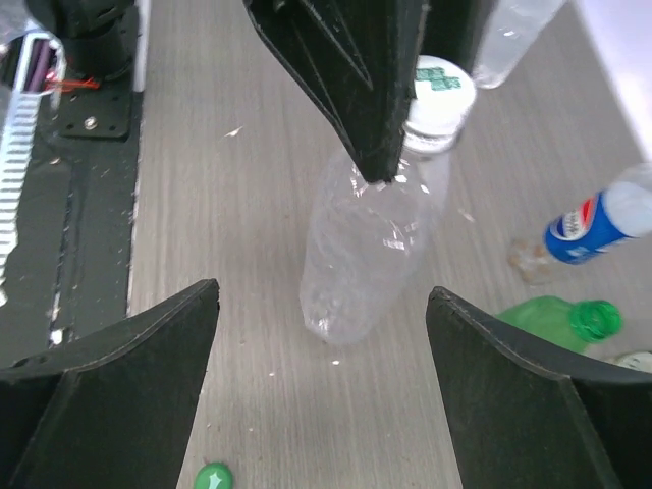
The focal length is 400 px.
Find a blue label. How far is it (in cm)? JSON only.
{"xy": [583, 233], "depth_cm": 36.6}
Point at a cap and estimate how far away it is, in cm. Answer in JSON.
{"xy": [444, 91], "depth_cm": 14.0}
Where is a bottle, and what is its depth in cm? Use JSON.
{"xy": [572, 326], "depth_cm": 29.4}
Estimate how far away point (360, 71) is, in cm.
13.5
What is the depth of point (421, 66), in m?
0.15
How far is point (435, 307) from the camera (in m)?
0.14
